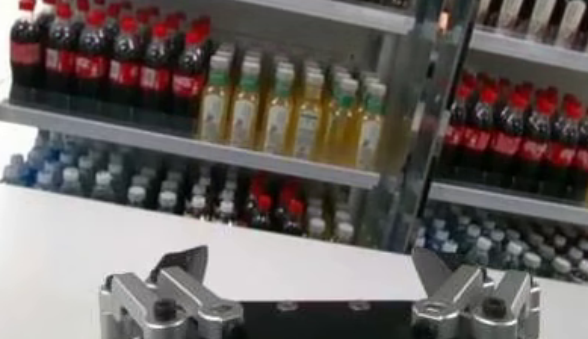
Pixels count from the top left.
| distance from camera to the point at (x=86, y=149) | 1.3 m |
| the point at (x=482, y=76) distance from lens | 1.4 m |
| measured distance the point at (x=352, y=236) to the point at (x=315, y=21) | 0.6 m |
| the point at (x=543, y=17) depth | 1.1 m |
